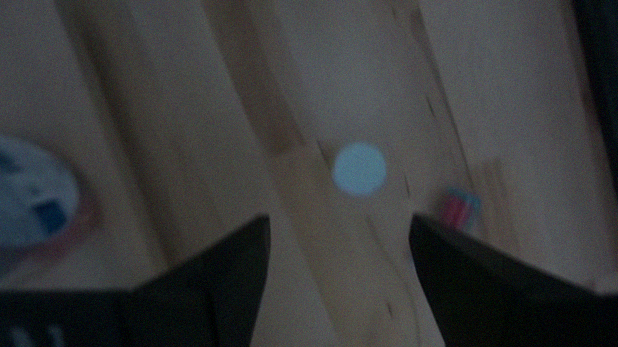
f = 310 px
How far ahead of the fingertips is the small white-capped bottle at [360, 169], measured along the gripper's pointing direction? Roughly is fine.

5 centimeters.

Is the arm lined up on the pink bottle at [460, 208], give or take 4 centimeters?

No.

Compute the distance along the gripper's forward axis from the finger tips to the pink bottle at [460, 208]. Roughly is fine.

10 centimeters.

